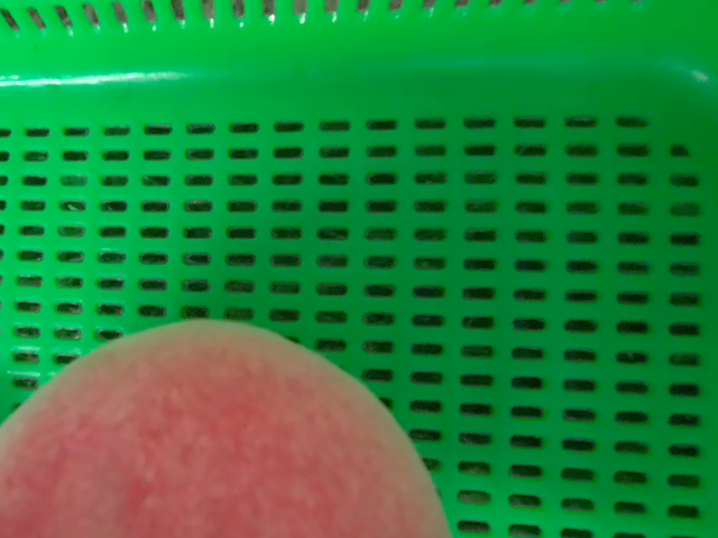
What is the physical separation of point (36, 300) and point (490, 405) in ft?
0.394

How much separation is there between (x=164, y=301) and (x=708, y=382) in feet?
0.428

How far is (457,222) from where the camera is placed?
0.144 m

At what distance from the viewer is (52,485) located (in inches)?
2.46

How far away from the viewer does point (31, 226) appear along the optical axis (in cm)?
12.9

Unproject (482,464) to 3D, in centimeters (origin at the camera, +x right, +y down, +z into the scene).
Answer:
(2.8, 4.5, 14.7)

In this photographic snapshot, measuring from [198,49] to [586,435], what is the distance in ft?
0.423

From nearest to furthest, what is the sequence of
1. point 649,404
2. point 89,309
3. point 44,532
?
point 44,532, point 89,309, point 649,404

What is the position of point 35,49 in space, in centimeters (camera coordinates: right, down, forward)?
(-8.4, -5.4, 12.3)

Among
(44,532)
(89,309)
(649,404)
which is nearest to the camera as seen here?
(44,532)

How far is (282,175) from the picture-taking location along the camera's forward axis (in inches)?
5.48

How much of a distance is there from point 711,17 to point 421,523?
0.398 feet

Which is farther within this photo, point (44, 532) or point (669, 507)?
point (669, 507)

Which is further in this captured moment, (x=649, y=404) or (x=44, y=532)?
(x=649, y=404)

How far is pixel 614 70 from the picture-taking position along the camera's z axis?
0.149m

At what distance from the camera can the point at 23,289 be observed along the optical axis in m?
0.127

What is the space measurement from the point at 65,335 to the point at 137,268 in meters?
0.028

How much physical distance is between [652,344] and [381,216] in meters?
0.068

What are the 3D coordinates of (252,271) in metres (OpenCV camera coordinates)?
(-0.028, 0.001, 0.137)

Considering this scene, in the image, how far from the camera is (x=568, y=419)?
149 mm

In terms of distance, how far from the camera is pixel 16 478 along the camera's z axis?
0.063 metres

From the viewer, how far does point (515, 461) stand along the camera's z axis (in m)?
0.145
